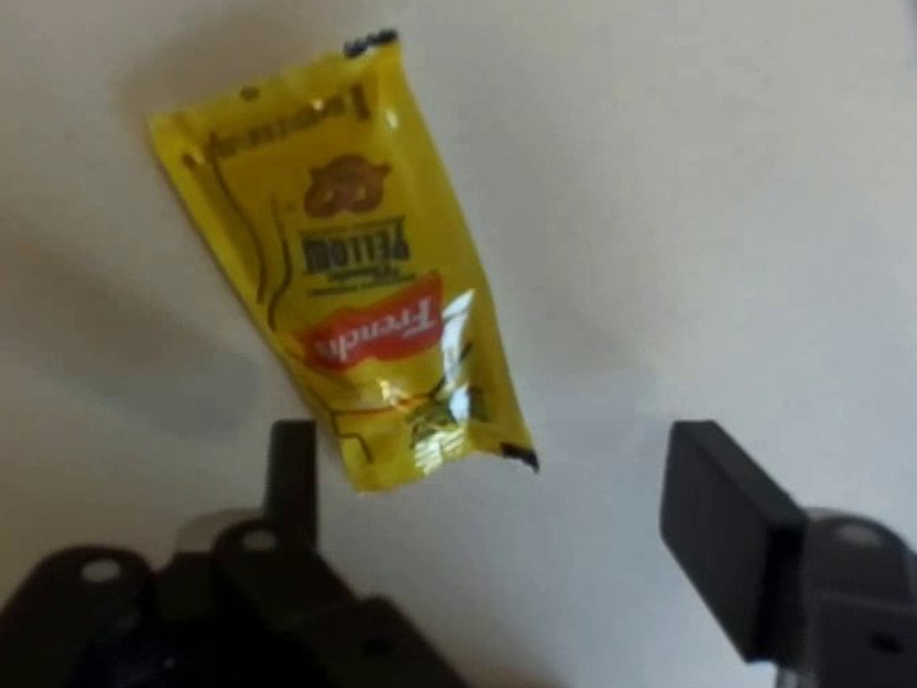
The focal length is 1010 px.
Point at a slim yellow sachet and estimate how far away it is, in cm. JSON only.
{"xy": [301, 161], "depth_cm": 13.8}
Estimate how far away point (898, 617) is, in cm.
10.0
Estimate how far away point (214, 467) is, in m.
0.181
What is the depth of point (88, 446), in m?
0.178
